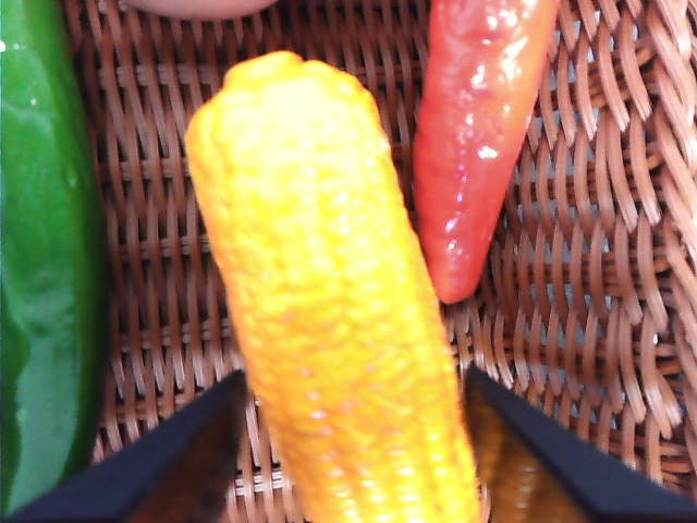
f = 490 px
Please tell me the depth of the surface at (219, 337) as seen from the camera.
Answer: 14.2 cm
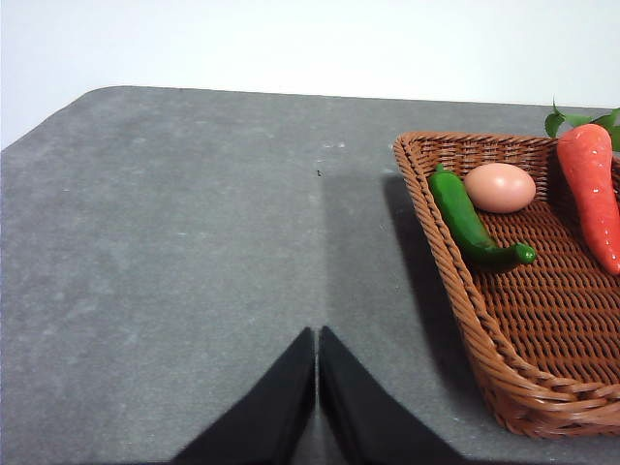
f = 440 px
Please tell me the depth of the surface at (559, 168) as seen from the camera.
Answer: 40.7 cm
